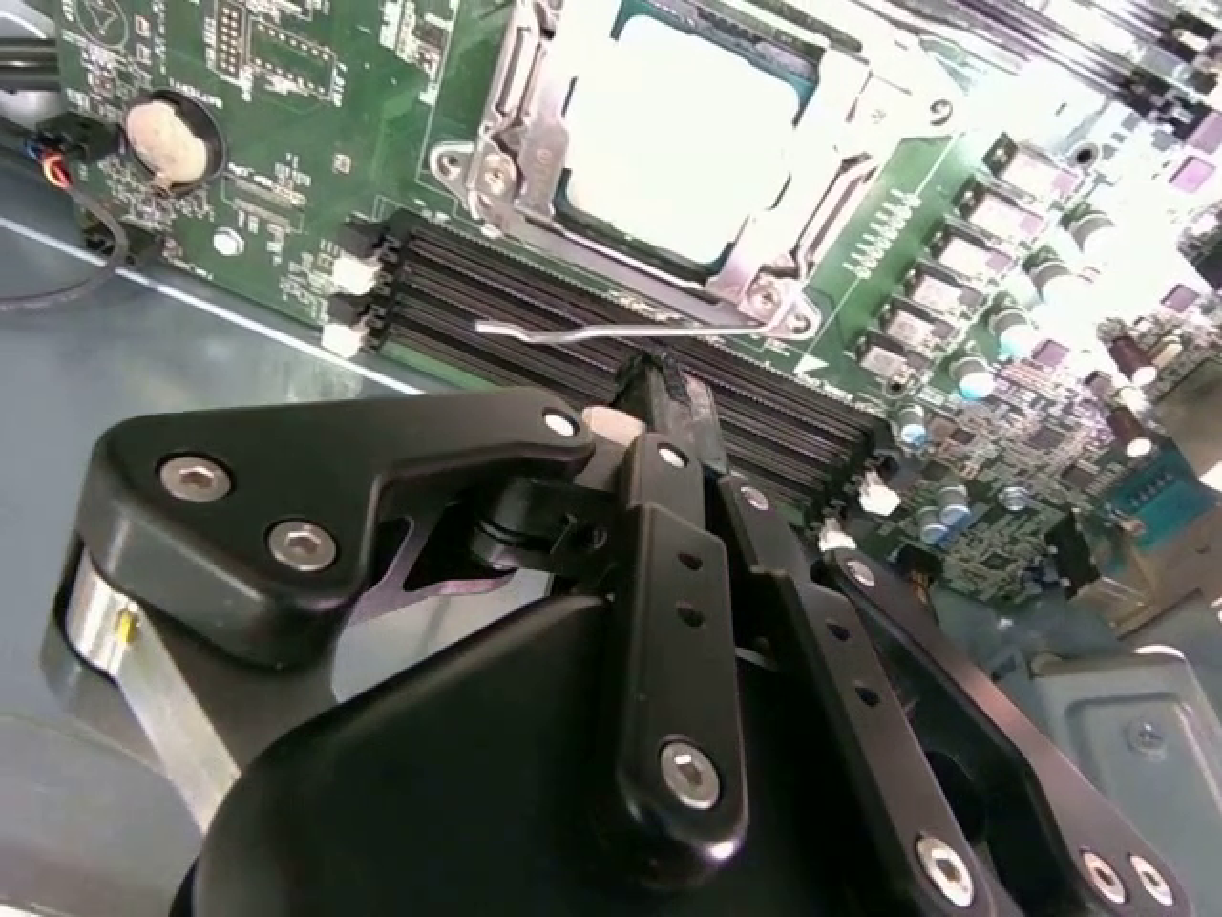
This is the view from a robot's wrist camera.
gripper aperture needed for the cpu @ column 673, row 130?
Answer:
The cpu @ column 673, row 130: about 4.8 centimetres.
Compute the depth of the cpu @ column 673, row 130 in camera coordinates.
Answer:
Close to 16.1 centimetres.
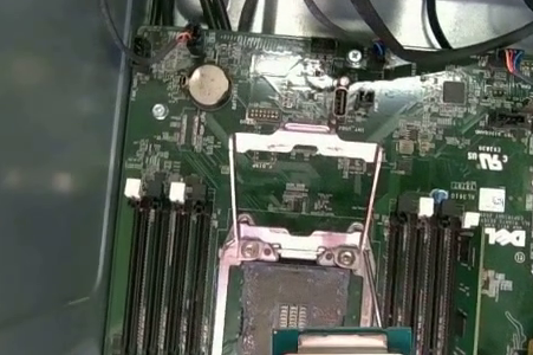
gripper aperture needed for the round battery @ column 208, row 86?
Answer:
The round battery @ column 208, row 86: about 2.0 centimetres.
Compute the depth of the green board @ column 506, row 309 in camera coordinates.
Answer:
Close to 23.3 centimetres.
